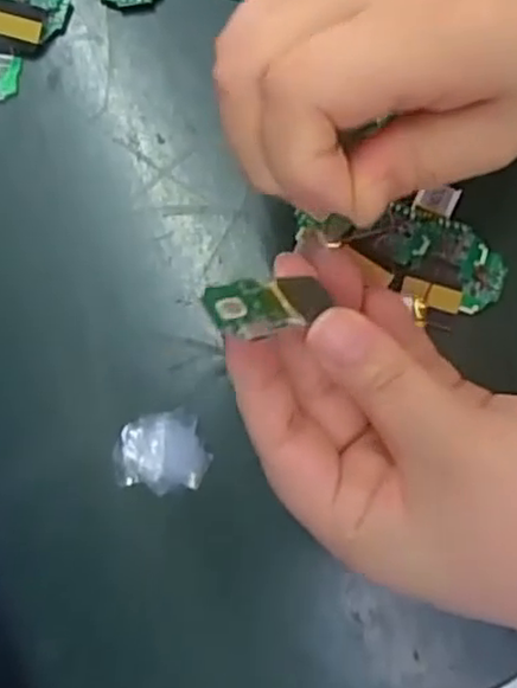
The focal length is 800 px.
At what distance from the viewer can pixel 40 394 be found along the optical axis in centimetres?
29.8

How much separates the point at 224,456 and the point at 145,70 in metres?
0.153

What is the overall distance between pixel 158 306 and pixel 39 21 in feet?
0.403

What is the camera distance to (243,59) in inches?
7.85

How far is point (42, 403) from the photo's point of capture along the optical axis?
11.71 inches

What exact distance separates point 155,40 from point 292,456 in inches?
7.01

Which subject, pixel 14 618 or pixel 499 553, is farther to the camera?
pixel 14 618

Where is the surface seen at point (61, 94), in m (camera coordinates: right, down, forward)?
(-0.079, -0.100, 0.308)

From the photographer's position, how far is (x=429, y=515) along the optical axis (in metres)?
0.222

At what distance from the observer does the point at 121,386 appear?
29.8 cm

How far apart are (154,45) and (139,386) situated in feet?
0.445

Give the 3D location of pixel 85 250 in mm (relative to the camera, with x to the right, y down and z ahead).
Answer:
(-66, -37, 305)

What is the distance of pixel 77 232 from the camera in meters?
0.305

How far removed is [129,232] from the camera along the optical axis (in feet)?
1.002

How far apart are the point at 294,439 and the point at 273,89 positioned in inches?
3.99

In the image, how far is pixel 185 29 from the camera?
30.9cm

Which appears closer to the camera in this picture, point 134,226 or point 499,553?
point 499,553

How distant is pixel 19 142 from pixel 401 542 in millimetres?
203

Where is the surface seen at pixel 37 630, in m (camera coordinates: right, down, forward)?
(-0.076, 0.096, 0.289)

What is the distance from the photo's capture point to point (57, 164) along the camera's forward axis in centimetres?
30.6

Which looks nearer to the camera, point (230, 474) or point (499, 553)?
point (499, 553)
